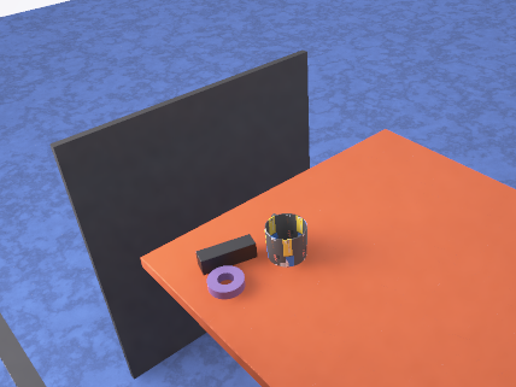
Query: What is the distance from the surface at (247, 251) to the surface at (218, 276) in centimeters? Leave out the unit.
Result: 8
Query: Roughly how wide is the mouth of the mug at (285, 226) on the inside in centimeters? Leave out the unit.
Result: 8
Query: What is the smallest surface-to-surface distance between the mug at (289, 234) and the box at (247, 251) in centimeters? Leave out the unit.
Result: 2
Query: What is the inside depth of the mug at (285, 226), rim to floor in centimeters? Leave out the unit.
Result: 7
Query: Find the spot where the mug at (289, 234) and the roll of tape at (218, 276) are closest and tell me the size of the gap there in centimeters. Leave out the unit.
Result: 7
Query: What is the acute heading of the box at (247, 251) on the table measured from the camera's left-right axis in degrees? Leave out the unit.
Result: 23
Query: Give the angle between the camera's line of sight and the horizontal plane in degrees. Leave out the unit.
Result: 36
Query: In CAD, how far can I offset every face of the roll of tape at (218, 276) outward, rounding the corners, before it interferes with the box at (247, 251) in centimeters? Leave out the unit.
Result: 1
